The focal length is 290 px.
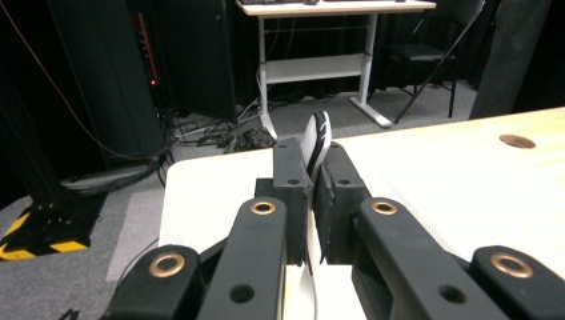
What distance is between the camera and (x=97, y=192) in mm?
1385

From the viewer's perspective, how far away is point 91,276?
1032 millimetres

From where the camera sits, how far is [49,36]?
1.18 m

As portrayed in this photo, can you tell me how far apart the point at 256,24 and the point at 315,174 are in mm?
2064

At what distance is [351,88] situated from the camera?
2.39 m

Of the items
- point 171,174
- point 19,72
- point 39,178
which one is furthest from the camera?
point 19,72

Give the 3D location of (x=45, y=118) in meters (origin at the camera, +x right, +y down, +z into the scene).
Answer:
(-1.095, -0.196, 1.328)

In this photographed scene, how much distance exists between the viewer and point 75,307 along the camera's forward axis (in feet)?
3.07

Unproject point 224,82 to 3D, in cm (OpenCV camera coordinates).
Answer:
(-33.4, -45.1, 166.4)

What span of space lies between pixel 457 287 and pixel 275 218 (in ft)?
0.13

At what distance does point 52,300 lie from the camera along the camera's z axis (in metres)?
0.96

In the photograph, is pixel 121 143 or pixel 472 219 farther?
pixel 121 143

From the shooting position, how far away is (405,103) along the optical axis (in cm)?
221.0

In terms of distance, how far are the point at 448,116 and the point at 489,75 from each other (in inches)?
26.73

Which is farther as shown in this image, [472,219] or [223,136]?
[223,136]

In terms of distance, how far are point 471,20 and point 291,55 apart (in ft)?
3.69

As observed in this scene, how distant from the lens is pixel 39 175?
3.613ft

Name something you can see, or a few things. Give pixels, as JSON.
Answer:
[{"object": "thin white spoon", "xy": [317, 136]}]
